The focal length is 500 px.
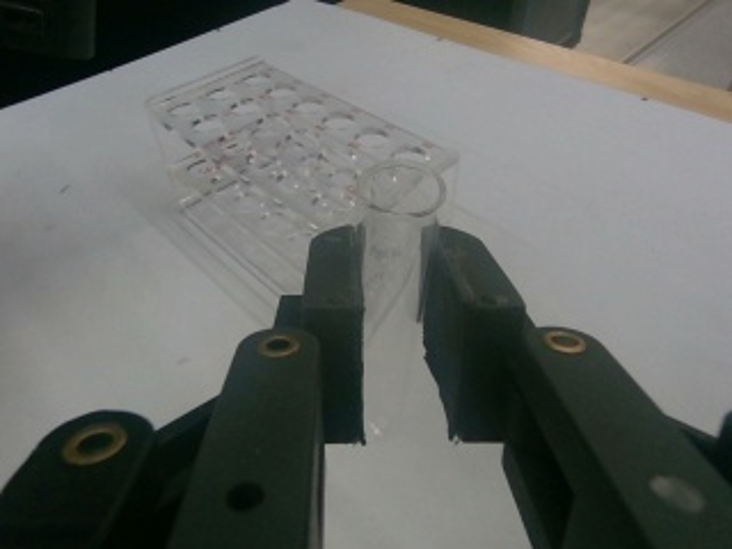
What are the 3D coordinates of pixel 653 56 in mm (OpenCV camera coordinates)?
(1169, -891, 2037)

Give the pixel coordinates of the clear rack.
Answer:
(284, 161)

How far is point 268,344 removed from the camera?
0.249 ft

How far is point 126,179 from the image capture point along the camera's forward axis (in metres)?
0.339

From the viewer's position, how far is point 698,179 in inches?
12.82

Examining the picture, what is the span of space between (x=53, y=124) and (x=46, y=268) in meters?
0.175

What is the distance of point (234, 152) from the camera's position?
23.6cm

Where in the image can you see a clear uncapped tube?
[392, 245]

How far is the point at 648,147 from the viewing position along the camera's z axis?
353 millimetres

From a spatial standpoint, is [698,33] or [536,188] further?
[698,33]

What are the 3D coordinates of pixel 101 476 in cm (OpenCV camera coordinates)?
(-2.9, 2.3, 5.4)

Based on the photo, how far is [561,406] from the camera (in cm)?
6.4

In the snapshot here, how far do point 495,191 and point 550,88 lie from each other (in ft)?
0.511

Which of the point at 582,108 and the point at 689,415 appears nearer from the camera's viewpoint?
the point at 689,415

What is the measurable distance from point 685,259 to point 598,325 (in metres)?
0.076

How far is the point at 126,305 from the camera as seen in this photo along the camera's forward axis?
0.261 metres

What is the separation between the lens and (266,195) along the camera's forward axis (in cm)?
21.7

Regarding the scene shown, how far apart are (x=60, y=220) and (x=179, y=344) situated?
0.459 feet

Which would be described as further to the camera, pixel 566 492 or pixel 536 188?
pixel 536 188
